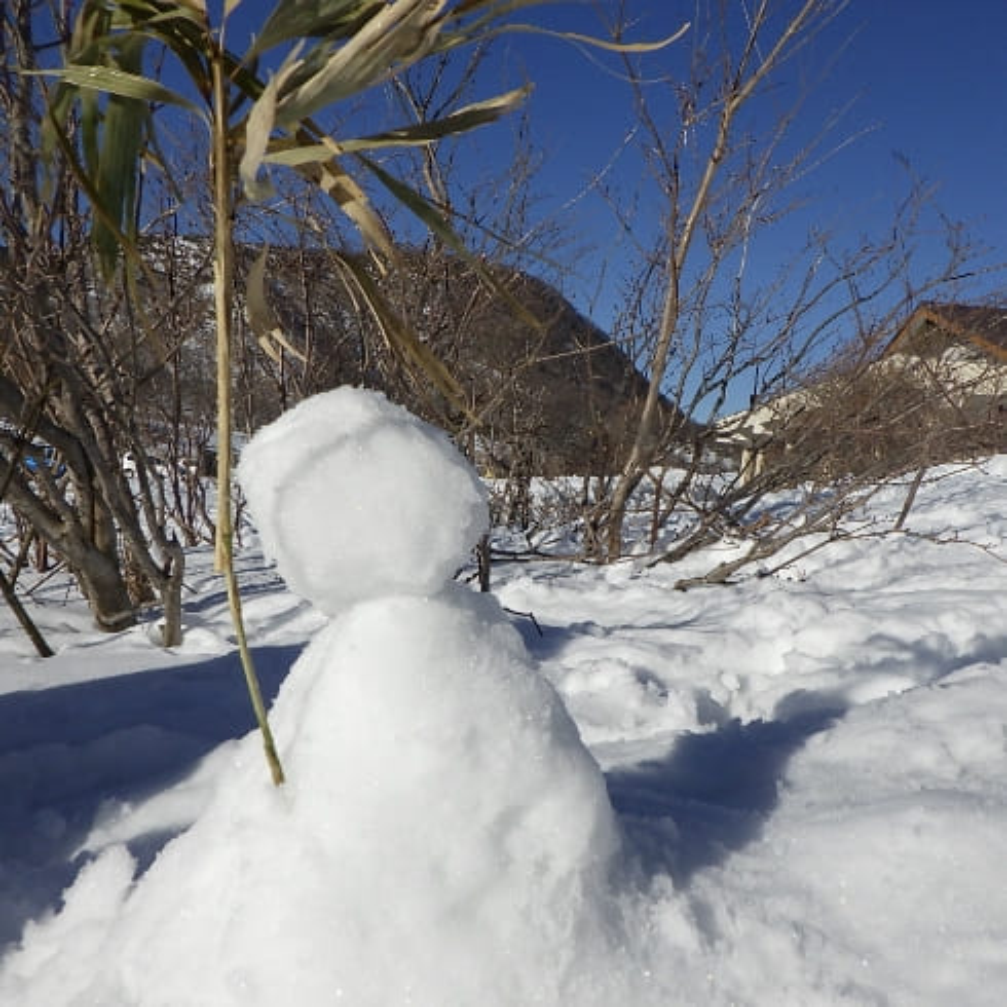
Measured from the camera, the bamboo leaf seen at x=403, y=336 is 0.699 meters away.
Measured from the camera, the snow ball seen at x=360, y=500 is 0.667 meters away.
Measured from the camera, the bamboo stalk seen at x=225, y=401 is 0.610 meters away.
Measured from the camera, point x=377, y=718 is 0.664 meters away.
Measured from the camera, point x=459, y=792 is 0.653 meters away.
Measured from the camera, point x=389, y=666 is 0.675 meters away.
